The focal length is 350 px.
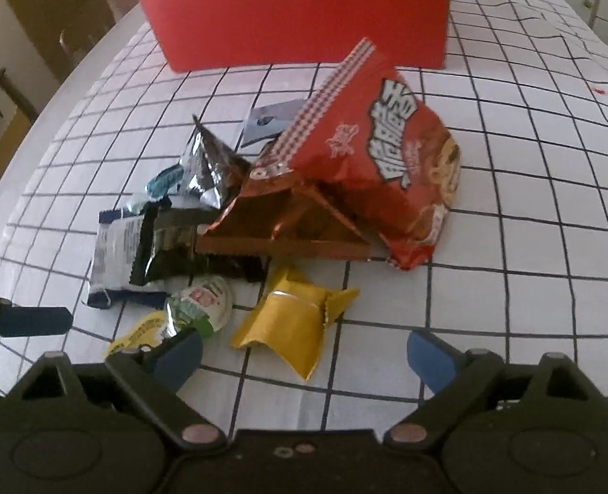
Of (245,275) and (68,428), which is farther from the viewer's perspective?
(245,275)

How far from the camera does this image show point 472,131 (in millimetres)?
238

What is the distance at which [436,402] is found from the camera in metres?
0.065

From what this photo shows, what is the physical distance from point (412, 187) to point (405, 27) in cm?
17.1

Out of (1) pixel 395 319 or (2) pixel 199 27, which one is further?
(2) pixel 199 27

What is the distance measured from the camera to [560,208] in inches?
7.69

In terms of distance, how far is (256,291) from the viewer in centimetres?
20.3

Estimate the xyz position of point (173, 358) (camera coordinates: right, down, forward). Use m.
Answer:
(-0.041, 0.035, 0.103)

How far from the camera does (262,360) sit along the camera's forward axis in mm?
184

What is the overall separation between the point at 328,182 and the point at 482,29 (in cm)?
32.5

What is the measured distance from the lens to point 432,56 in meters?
0.263

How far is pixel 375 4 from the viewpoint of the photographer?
227 millimetres

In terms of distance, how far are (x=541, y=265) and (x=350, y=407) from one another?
0.465 feet

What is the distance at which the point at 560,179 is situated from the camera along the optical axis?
0.205 metres

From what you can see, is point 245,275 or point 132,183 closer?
point 245,275

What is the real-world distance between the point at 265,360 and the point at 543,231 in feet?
0.625

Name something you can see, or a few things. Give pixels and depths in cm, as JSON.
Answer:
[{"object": "big red bag", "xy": [389, 150], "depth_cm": 16.8}, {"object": "gold packet", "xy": [294, 325], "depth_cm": 16.8}, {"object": "copper bag", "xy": [285, 222], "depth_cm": 17.2}, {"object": "red box", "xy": [304, 18], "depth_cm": 25.3}]

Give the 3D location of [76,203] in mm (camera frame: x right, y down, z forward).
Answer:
(-206, -40, 270)
